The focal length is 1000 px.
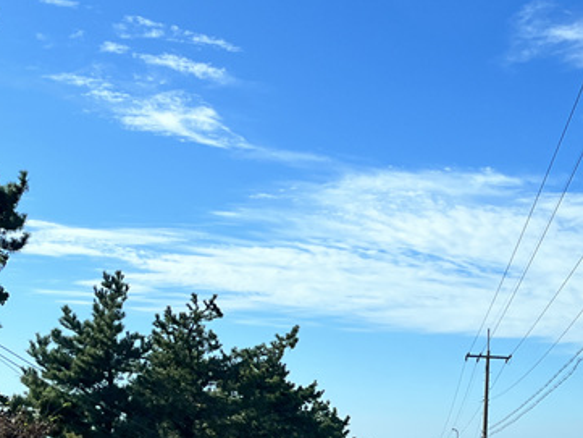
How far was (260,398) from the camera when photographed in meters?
58.1

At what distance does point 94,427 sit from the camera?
3755 centimetres

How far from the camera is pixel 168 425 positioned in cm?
4091

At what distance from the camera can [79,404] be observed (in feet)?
118

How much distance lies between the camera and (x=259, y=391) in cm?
5799

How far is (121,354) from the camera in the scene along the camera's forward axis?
37138 mm

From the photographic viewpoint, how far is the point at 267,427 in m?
60.3

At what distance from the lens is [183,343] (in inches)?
1649

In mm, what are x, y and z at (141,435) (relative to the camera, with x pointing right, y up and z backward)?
(-5665, -8343, -38898)

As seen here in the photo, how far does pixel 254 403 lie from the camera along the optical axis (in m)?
56.8
